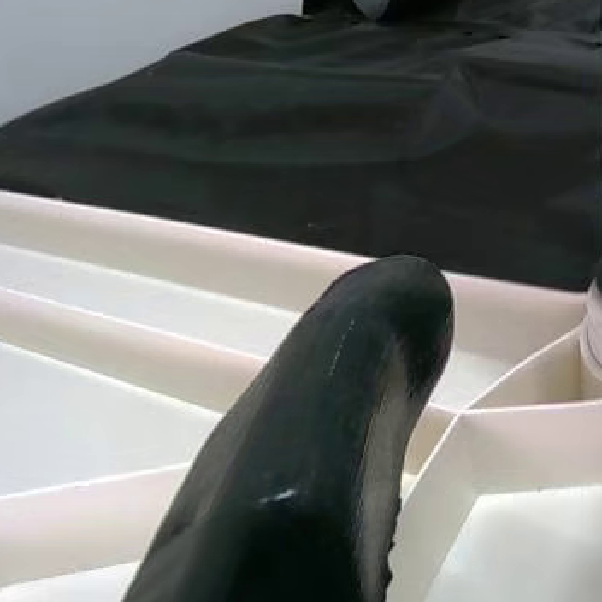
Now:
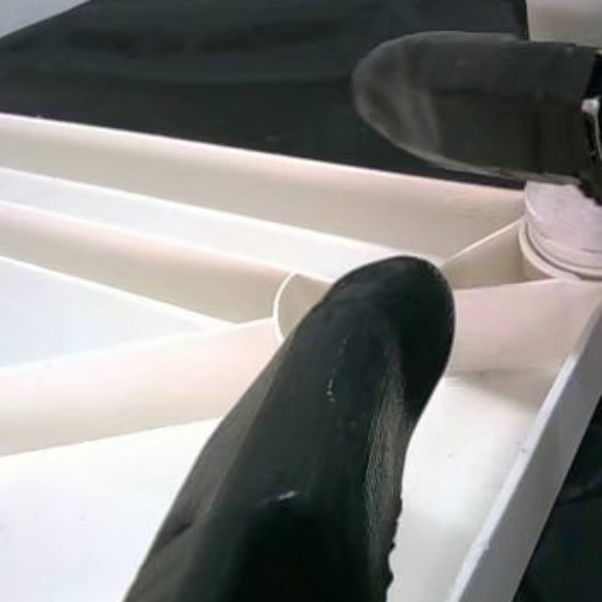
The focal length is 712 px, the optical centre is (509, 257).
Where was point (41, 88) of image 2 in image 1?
[78, 164]
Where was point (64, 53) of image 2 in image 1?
[102, 128]
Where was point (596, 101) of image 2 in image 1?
moved
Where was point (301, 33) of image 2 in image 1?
[345, 115]
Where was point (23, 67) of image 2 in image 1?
[60, 141]
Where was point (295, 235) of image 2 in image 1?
hidden
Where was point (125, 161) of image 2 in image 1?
[162, 256]
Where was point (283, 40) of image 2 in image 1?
[326, 122]
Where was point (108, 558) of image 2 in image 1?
out of view
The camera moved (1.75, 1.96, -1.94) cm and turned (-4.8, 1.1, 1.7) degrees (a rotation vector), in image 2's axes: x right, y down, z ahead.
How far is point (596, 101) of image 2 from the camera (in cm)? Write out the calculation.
In image 1: it moved, so can't triangulate
Depth ≈ 12.8 cm
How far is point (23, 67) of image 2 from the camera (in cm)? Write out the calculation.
In image 1: (60, 141)
Lens distortion: too large to triangulate
Depth ≈ 42.7 cm
